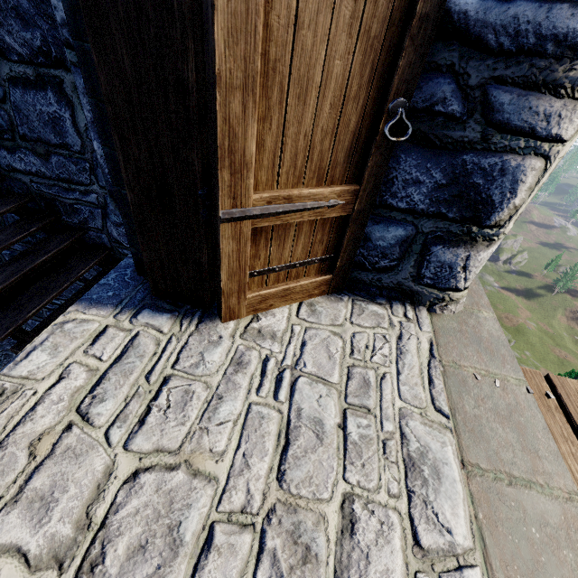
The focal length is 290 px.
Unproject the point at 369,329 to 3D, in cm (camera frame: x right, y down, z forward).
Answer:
(48, 24, 170)

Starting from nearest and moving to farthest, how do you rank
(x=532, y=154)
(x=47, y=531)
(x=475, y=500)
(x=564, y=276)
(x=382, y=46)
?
(x=47, y=531) < (x=382, y=46) < (x=475, y=500) < (x=532, y=154) < (x=564, y=276)

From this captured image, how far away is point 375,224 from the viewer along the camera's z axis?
5.24ft

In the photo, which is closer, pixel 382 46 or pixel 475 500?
pixel 382 46

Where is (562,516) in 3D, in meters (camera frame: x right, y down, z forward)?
(1.07, 0.89, 1.14)

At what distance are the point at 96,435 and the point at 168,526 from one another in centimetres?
44

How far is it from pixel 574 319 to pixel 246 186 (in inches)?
3647

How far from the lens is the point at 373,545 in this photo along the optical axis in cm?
97

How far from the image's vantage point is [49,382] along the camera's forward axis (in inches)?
49.0

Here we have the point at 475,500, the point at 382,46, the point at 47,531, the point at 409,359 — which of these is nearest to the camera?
the point at 47,531

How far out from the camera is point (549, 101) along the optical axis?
1131 millimetres

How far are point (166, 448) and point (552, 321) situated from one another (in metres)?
87.6

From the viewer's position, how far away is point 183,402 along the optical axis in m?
1.25

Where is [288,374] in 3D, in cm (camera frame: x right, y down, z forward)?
(0, 42, 142)

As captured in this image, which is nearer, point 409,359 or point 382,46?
point 382,46

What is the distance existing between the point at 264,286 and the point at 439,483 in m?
1.16

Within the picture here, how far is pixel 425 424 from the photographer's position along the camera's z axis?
4.30ft

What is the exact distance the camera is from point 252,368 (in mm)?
1413

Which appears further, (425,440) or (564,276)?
(564,276)

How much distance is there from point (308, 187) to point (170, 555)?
55.8 inches

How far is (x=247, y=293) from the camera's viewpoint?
151cm

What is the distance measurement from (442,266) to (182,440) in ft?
5.23

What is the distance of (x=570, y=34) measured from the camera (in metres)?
1.01
